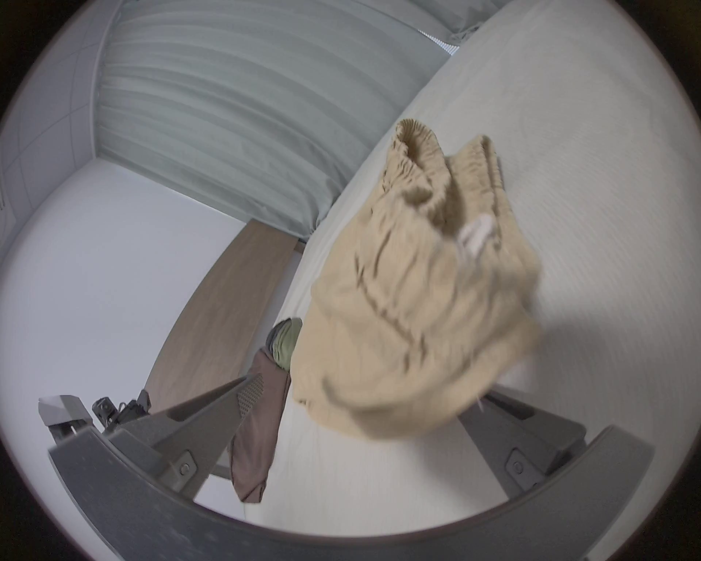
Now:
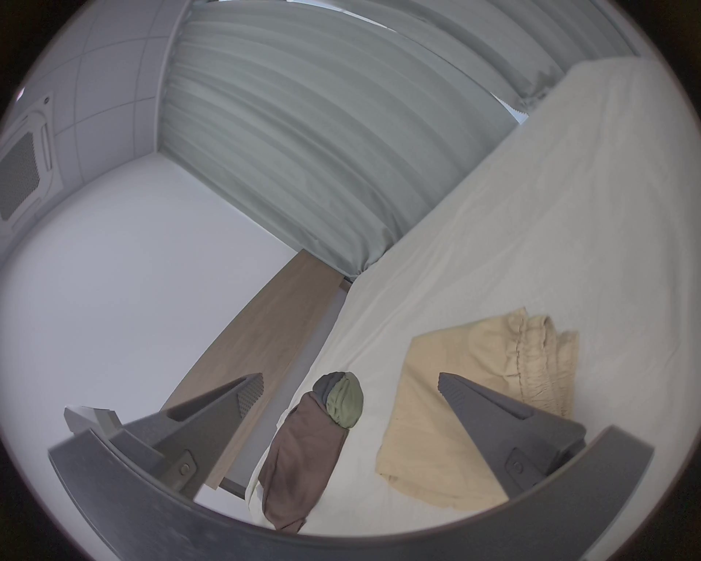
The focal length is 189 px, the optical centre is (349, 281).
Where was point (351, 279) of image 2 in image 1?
[304, 240]
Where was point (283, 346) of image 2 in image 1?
[243, 317]
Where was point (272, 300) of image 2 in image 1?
[226, 273]
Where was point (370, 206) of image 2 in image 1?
[309, 159]
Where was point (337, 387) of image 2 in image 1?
[280, 331]
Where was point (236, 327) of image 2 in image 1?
[193, 306]
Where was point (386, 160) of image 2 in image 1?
[317, 109]
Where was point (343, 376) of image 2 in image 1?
[287, 321]
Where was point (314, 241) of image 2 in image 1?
[261, 209]
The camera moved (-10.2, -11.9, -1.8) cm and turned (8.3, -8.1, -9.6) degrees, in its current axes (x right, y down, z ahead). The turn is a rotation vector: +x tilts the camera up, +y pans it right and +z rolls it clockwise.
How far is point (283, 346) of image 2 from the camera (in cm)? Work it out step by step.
In image 1: (243, 317)
Lens distortion: too large to triangulate
Estimated depth ≈ 96.7 cm
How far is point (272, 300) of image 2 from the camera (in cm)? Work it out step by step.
In image 1: (226, 273)
Lens distortion: too large to triangulate
Estimated depth ≈ 108.8 cm
